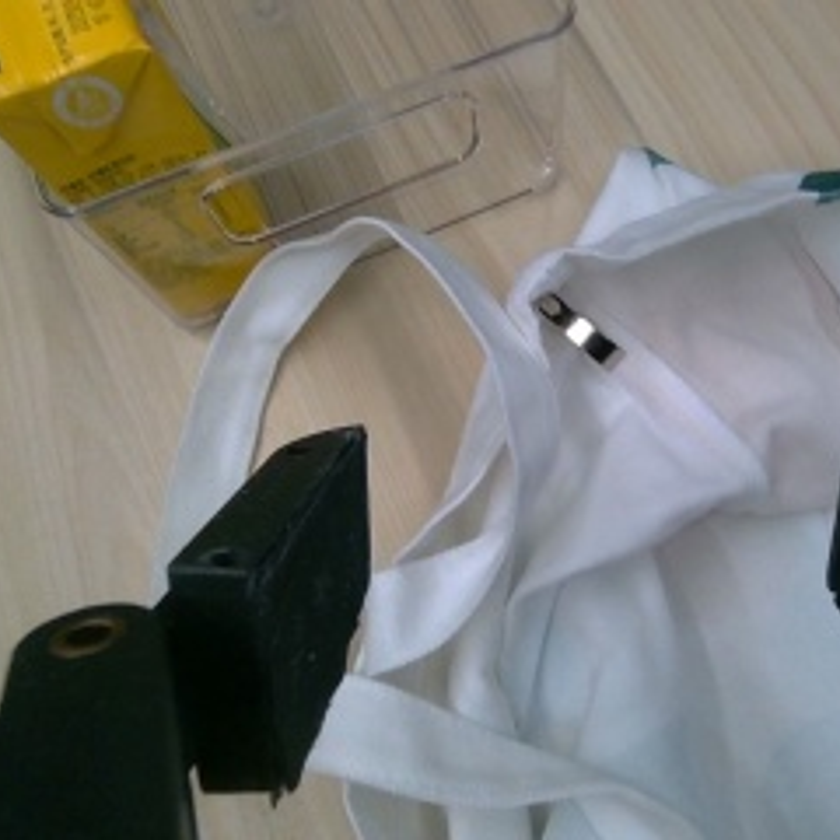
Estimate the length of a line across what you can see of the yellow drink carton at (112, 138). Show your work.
Physical size: about 4.0 cm
Edge pixels: (42, 177), (186, 98)
Size in the image = sqrt((186 - 42)^2 + (177 - 98)^2) = 164 px
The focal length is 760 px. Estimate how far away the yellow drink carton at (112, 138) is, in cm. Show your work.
Depth = focal length * physical size / size in the image = 760 * 4.0 / 164 = 18.5 cm
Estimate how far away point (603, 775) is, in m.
0.19
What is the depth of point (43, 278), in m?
0.28
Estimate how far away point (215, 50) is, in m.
0.31
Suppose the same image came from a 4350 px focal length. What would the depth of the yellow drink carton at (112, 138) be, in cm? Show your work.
Depth = focal length * physical size / size in the image = 4350 * 4.0 / 164 = 106.1 cm
